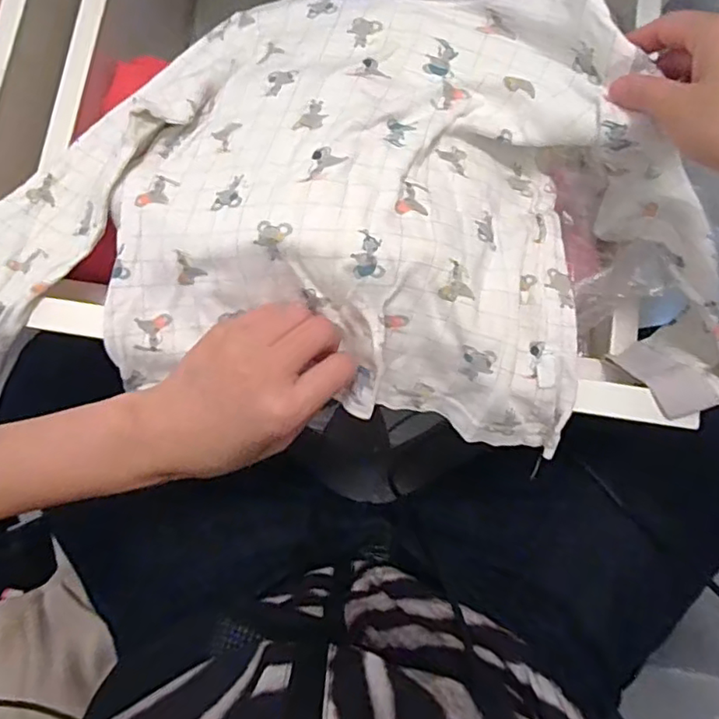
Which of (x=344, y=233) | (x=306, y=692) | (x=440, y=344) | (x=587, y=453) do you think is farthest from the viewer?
(x=587, y=453)

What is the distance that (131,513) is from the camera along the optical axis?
52.7 centimetres

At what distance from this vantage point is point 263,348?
0.299 metres

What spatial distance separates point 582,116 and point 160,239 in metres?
0.259

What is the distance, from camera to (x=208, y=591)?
1.531 feet

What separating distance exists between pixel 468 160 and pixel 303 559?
0.313 metres

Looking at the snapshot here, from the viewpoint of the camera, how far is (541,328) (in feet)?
1.107

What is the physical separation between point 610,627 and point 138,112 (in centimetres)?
49.3

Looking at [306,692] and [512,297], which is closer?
[306,692]

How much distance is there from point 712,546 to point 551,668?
0.557ft

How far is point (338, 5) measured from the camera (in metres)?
0.371

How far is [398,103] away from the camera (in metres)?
0.327

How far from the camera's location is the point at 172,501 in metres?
0.514

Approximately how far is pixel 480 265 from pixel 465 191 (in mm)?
48

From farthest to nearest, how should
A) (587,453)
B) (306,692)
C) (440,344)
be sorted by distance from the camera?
(587,453), (440,344), (306,692)

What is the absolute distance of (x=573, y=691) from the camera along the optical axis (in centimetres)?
45.1

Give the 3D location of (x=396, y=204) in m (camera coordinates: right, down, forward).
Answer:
(0.020, -0.087, 0.309)

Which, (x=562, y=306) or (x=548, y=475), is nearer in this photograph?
(x=562, y=306)

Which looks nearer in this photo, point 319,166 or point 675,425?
point 319,166

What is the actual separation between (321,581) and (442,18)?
40.3cm

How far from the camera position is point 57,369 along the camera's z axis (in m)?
0.615

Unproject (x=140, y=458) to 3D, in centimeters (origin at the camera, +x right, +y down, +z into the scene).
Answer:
(-11.1, 4.7, 30.1)

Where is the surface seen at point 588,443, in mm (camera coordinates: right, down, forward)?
(184, 63, 481)
